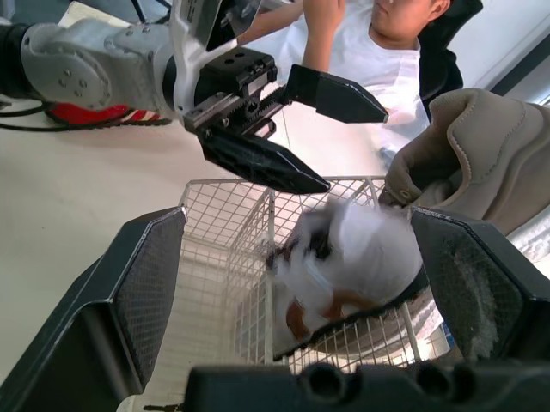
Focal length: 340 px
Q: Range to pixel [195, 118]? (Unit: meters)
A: 0.185 m
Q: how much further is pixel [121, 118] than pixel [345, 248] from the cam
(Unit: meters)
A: 0.250 m
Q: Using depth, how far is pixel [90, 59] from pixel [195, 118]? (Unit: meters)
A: 0.100 m
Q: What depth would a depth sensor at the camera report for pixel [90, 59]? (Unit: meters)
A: 0.221 m
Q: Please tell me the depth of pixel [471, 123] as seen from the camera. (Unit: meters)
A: 0.170 m
